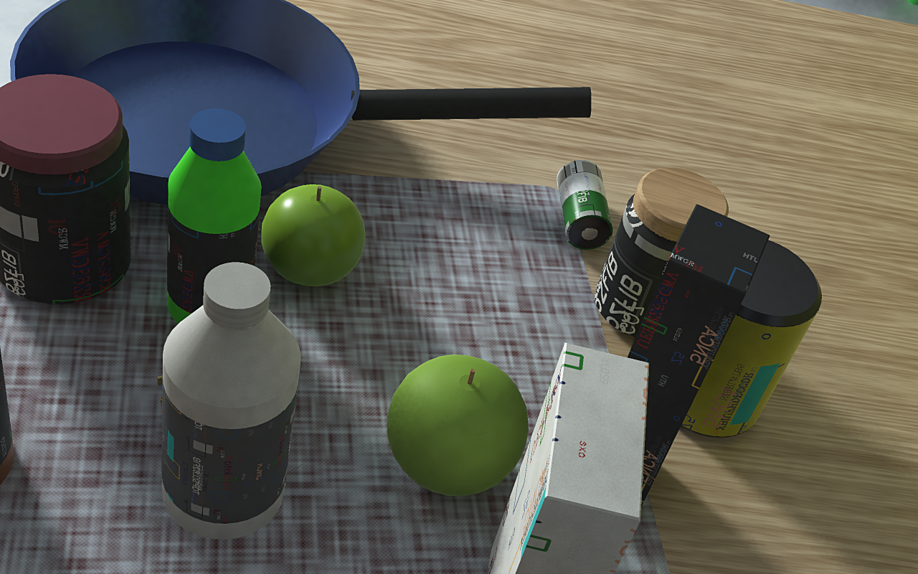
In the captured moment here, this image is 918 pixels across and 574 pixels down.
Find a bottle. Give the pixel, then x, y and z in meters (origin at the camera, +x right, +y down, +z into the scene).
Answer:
(228,407), at (-0.107, 0.056, 0.557)

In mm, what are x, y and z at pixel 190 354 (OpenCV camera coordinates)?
(-125, 31, 556)

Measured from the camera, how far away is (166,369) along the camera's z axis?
56.6 centimetres

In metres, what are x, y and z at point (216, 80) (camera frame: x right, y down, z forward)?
(-0.184, -0.157, 0.907)

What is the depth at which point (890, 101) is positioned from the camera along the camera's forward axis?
1066 mm

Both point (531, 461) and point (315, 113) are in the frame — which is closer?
point (531, 461)

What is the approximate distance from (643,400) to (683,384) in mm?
93

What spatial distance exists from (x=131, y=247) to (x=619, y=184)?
365 millimetres

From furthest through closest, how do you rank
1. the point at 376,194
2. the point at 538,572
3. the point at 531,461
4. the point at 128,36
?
1. the point at 128,36
2. the point at 376,194
3. the point at 531,461
4. the point at 538,572

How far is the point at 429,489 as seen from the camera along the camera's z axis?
661 mm

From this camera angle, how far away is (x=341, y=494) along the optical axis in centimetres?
66.7

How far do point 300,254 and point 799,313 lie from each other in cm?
29.8

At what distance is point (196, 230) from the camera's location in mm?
674

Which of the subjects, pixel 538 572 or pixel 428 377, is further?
pixel 428 377

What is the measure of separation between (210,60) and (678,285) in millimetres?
492

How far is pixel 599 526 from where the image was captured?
0.483 metres

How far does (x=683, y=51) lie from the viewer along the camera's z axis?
106.4 cm

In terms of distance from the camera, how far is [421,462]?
0.639 metres
